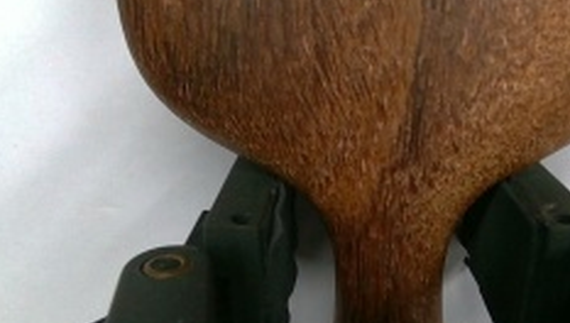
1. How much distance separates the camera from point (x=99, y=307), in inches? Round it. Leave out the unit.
5
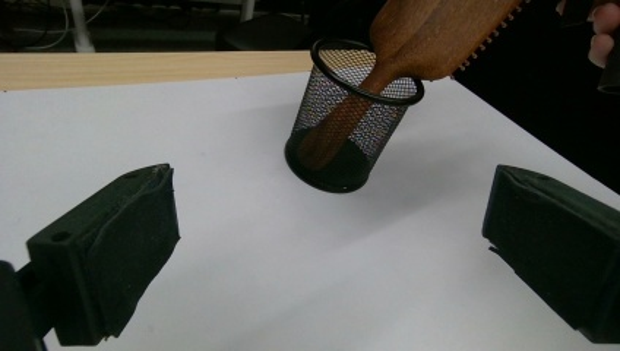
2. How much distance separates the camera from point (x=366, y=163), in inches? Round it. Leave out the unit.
10
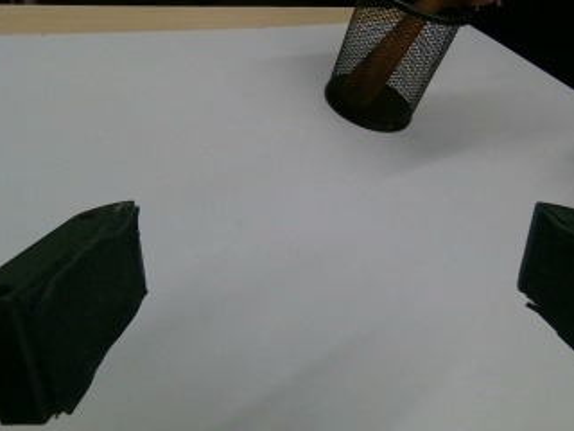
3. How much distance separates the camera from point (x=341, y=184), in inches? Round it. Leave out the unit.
11
